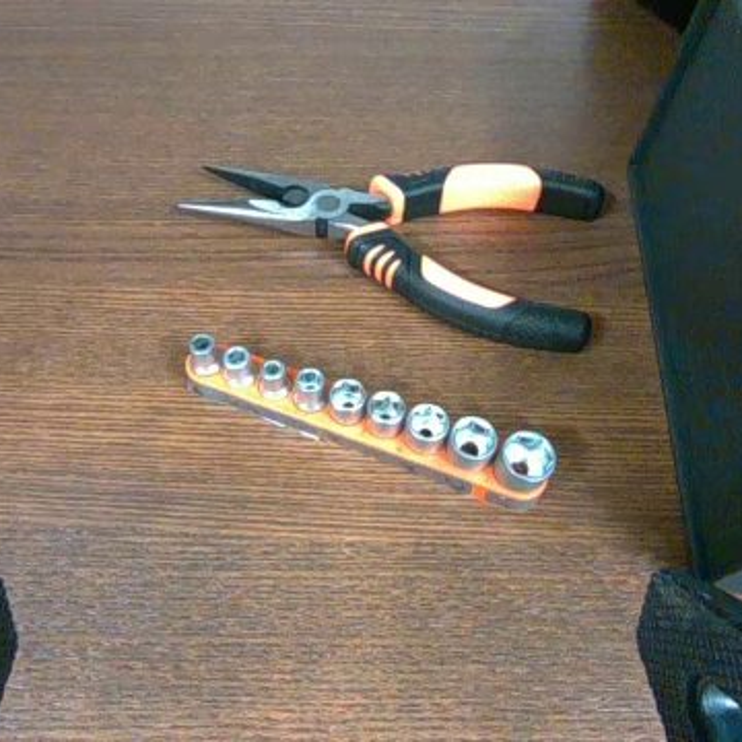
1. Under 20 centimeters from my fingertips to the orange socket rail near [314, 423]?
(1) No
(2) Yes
2
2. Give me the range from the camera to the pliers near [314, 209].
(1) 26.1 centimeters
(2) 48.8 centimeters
1
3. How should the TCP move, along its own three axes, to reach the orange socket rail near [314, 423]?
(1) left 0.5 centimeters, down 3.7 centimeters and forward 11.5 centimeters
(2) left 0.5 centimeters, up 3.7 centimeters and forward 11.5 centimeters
1
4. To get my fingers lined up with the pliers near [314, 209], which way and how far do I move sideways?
Left 0.6 centimeters
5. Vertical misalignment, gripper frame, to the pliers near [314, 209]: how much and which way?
Up 1.4 centimeters
